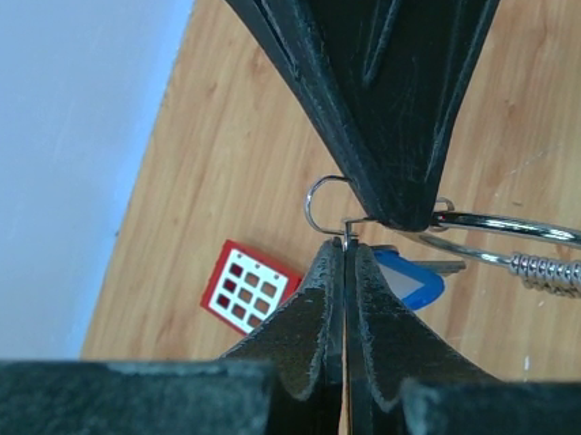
Estimate the distance from the camera to pixel x=285, y=239. (Unit: cm) Roughly is fine. Leave out the unit. 53
which is deeper pixel x=261, y=257 or pixel x=82, y=403 pixel x=261, y=257
Depth-wise, pixel x=15, y=297 or pixel x=423, y=184: which comes first? pixel x=423, y=184
Is it pixel x=123, y=21 or pixel x=500, y=291 that's farther from the camera? pixel x=123, y=21
Tell me how far it is between pixel x=123, y=21 and pixel x=82, y=403. (Unit: cm) Roughly is fine. Leave out the unit. 73
If you measured straight from pixel x=15, y=297 to pixel x=500, y=291 with a ruler, what would you get (cm)? Roughly is fine. Leave out the unit. 51
